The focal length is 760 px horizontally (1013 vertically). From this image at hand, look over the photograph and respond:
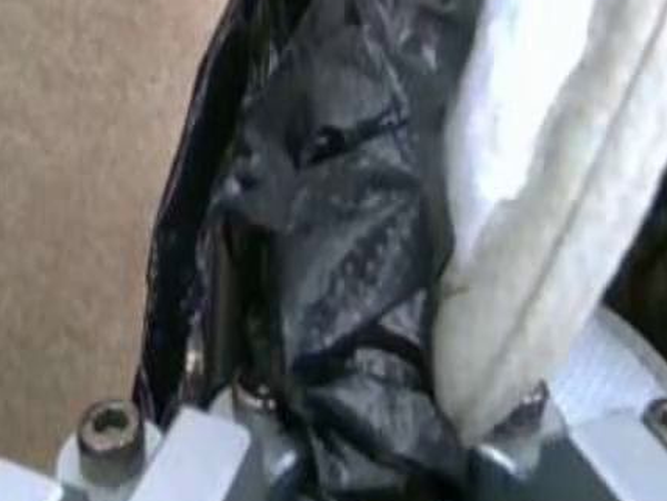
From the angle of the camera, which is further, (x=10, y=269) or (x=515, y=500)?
(x=10, y=269)

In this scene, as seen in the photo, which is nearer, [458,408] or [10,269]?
[458,408]

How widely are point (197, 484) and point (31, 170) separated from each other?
1.494 ft

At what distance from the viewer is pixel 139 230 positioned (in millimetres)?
520

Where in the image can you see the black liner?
(334,166)

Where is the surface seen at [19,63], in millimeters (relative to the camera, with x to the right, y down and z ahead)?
(-217, -97, 511)

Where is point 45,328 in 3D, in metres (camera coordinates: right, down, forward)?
(-0.180, 0.036, 0.468)

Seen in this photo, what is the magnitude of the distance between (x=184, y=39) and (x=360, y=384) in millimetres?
525

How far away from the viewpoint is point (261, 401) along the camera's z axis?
0.100 m

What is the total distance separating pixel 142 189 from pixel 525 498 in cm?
46.6

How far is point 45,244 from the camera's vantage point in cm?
48.4

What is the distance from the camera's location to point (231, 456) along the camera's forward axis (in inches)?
3.39

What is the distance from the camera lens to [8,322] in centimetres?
45.8

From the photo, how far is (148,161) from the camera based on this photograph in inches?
21.25

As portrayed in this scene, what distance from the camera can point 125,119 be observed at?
541 mm

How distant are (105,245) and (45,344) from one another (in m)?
0.065

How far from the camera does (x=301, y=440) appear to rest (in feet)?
0.318
